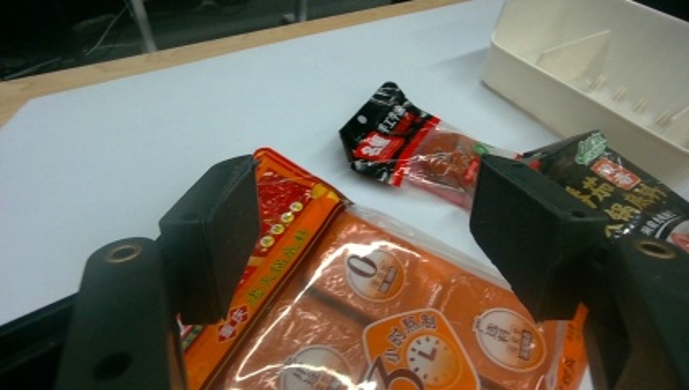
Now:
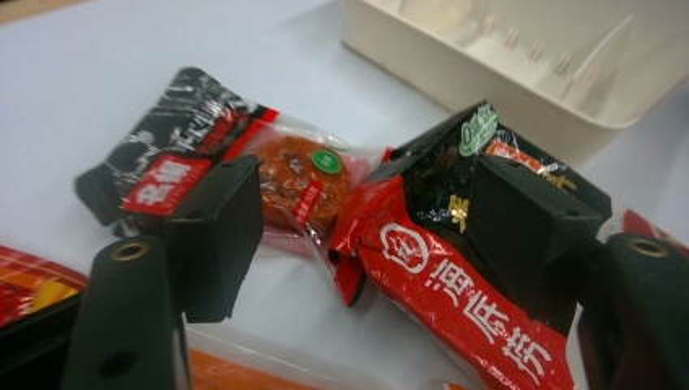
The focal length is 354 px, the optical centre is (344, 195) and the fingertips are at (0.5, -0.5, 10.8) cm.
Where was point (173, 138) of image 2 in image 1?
[376, 123]
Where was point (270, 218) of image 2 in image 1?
[443, 177]
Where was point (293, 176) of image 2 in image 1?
[460, 154]
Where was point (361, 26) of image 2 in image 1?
[502, 71]
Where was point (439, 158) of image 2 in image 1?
[559, 161]
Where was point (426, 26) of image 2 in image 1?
[556, 76]
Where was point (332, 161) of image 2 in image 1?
[484, 151]
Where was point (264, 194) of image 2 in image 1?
[441, 160]
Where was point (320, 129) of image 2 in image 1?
[469, 134]
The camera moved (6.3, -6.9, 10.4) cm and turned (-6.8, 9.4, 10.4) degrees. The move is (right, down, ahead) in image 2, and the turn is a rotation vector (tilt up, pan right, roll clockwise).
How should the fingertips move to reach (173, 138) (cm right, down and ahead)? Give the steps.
Same point in image 1: (376, 123)
Lens distortion: small
With the camera's turn undone = (376, 123) rotated by (6.8, -9.4, -10.4) degrees = (300, 78)
Disparity in x = 300 - 173 = 127 px
Pixels from centre = 300 - 344 = -44 px
Depth = (focal length * move right - pixels from centre * move ahead) / disparity = (354 * 6.3 - (-44) * 10.4) / 127 = (2230.2 - (-457.6)) / 127 = 2687.8 / 127 = 21.2 cm
Right of the camera = (x - centre x) * depth / focal length = (173 - 344) * 21.2 / 354 = -10.2 cm
Down from the camera = (y - centre y) * depth / focal length = (138 - 195) * 21.2 / 354 = -3.4 cm
From the fingertips = (right, down, depth) - fingertips = (-10.2, -3.4, 21.2) - (0.5, -0.5, 10.8) = (-10.7, -2.9, 10.4) cm
Between the fingers? no
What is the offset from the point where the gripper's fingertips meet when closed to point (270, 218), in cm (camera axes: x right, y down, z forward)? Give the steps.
Same point in image 1: (443, 177)
Lens distortion: small
With the camera's turn undone = (443, 177) rotated by (6.8, -9.4, -10.4) degrees = (375, 124)
Disparity in x = 375 - 270 = 105 px
Pixels from centre = 375 - 344 = 31 px
Depth = (focal length * move right - pixels from centre * move ahead) / disparity = (354 * 6.3 - 31 * 10.4) / 105 = (2230.2 - 322.4) / 105 = 1907.8 / 105 = 18.2 cm
Right of the camera = (x - centre x) * depth / focal length = (270 - 344) * 18.2 / 354 = -3.8 cm
Down from the camera = (y - centre y) * depth / focal length = (218 - 195) * 18.2 / 354 = 1.2 cm
From the fingertips = (right, down, depth) - fingertips = (-3.8, 1.2, 18.2) - (0.5, -0.5, 10.8) = (-4.3, 1.7, 7.4) cm
Between the fingers? no
